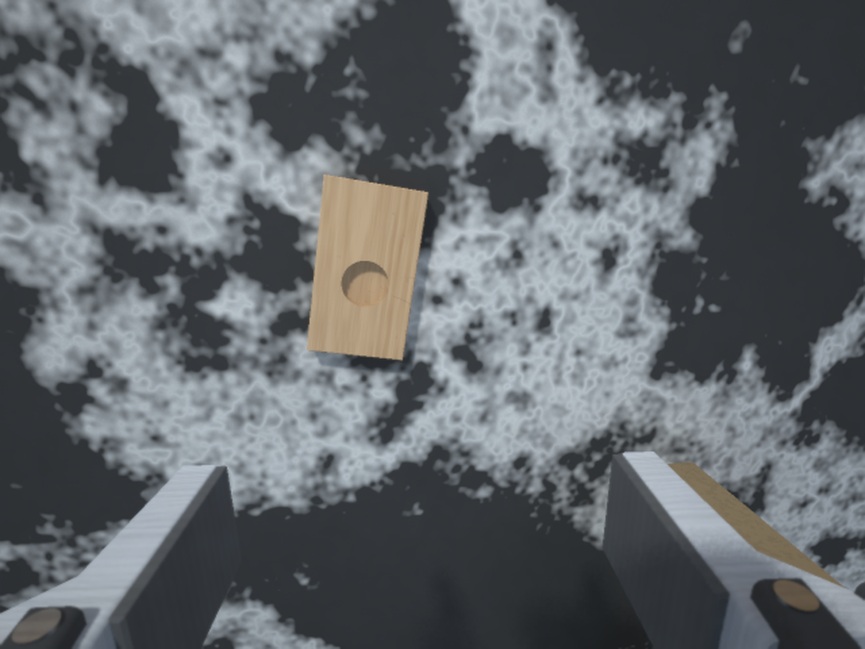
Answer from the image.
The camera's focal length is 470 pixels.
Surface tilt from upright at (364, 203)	90°
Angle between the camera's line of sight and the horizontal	72°
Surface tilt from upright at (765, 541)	0°
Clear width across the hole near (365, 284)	1in
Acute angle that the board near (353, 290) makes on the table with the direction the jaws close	80°
